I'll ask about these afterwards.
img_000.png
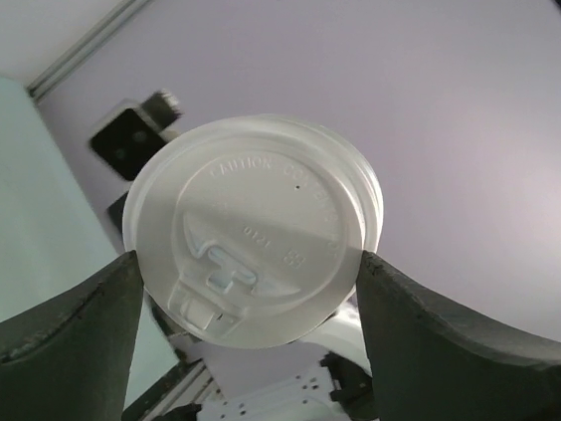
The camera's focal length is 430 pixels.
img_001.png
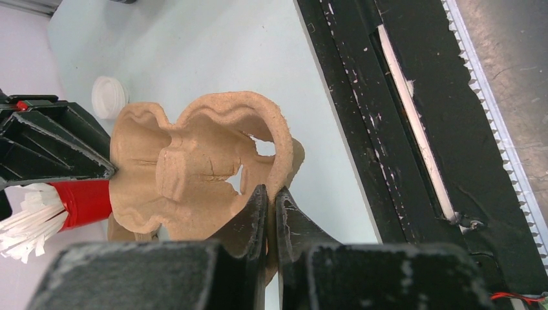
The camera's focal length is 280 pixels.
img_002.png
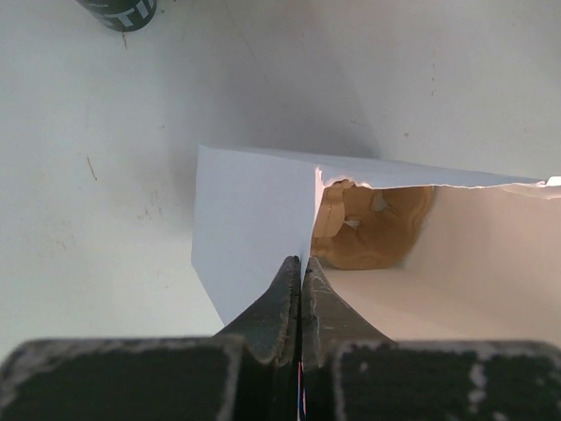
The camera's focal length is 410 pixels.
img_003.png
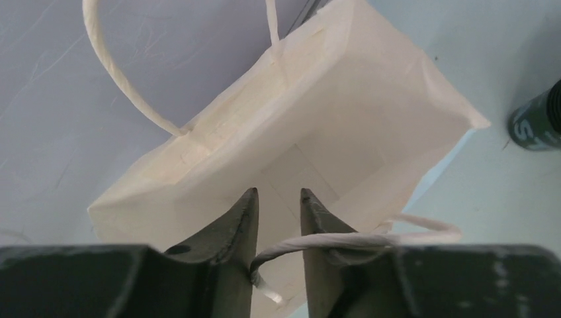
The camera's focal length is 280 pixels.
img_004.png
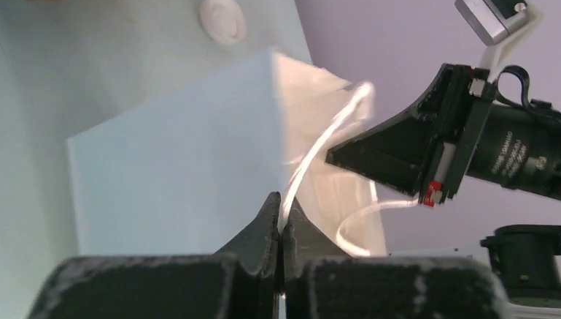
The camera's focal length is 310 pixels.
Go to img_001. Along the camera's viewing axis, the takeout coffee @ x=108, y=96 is 0.601 metres out.
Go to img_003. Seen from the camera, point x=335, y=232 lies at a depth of 0.088 metres.
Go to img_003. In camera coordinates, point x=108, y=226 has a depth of 0.167 metres.
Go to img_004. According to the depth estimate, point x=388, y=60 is 0.798 metres from the camera.
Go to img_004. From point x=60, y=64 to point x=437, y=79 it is 0.415 metres.
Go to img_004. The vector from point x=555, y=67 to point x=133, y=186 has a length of 0.784 metres.
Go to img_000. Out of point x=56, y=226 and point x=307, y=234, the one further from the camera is point x=56, y=226.
